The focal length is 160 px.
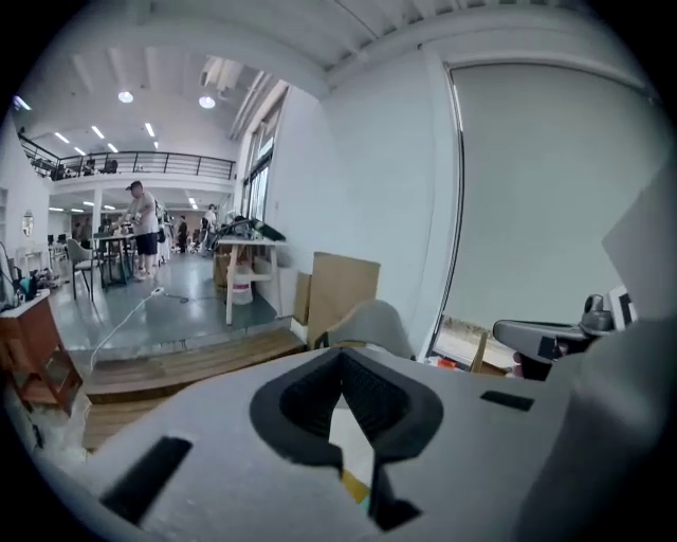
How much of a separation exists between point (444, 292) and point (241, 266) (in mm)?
1920

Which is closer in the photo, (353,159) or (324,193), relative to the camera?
(353,159)

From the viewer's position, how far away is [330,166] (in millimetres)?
1203

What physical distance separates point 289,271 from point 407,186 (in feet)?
4.04

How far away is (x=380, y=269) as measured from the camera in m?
0.96

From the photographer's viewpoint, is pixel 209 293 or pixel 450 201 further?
pixel 209 293

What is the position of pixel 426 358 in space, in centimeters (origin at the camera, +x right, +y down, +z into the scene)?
(60.9, 61.0, 94.4)

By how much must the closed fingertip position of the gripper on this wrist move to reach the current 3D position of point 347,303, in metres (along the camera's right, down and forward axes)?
(0.053, 0.181, 1.013)

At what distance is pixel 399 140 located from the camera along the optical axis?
2.532 ft

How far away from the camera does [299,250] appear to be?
5.214 ft

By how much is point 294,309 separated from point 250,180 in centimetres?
423.9

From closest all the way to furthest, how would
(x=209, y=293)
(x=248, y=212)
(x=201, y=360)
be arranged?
(x=201, y=360) < (x=209, y=293) < (x=248, y=212)

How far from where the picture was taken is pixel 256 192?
3472 millimetres

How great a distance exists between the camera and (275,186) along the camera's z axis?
6.569 ft

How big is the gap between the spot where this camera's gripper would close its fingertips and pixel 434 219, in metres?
0.80

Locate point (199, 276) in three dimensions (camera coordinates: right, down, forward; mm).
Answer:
(-2518, 115, 2346)

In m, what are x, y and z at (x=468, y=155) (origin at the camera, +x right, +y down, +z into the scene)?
(0.770, -0.689, 0.670)

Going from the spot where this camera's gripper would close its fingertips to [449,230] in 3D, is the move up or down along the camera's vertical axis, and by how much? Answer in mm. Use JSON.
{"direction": "up", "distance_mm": 243}

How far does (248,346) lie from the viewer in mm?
1159

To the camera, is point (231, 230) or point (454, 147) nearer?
point (454, 147)

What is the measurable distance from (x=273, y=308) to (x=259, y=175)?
134.31 inches

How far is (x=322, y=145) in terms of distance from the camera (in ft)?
4.16

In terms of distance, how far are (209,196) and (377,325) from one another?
22.063ft

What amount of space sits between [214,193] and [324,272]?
6.05 metres

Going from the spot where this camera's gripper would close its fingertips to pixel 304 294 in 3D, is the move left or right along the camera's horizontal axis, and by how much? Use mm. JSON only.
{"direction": "left", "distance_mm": 334}

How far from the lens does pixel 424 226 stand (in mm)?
742

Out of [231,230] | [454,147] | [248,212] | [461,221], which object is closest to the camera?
[454,147]
